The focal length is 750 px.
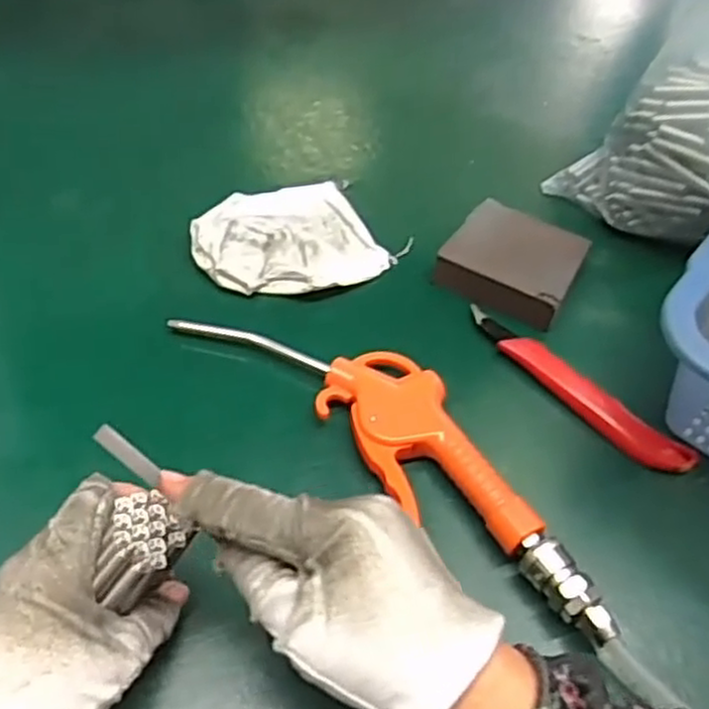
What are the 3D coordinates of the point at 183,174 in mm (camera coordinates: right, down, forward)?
(-119, -126, 525)

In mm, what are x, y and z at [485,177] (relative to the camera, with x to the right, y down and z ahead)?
(98, -132, 562)

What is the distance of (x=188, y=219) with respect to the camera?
497 millimetres

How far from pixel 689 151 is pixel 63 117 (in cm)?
43.9

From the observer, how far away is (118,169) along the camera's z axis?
52.7cm

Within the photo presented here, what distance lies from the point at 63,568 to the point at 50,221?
0.288m

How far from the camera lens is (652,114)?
0.479 m

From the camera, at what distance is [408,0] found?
2.474 ft

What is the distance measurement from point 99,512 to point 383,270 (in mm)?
257

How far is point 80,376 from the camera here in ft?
1.416

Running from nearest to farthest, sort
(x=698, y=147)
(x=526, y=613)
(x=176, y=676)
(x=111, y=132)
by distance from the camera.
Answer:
1. (x=176, y=676)
2. (x=526, y=613)
3. (x=698, y=147)
4. (x=111, y=132)

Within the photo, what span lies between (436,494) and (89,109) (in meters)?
0.396

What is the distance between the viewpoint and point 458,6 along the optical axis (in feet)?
2.448

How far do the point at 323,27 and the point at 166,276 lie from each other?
35.9 cm

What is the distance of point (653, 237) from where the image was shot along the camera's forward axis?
1.704ft

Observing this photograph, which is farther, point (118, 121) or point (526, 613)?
point (118, 121)

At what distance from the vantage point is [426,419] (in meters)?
0.399

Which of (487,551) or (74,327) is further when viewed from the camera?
(74,327)

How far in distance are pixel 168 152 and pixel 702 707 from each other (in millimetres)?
470

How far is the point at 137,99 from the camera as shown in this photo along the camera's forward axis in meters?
0.583

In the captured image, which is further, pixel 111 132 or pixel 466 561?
pixel 111 132

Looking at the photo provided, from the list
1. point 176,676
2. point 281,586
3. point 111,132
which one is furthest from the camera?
point 111,132

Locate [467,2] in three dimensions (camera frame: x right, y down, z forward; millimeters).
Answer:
(114, -354, 756)
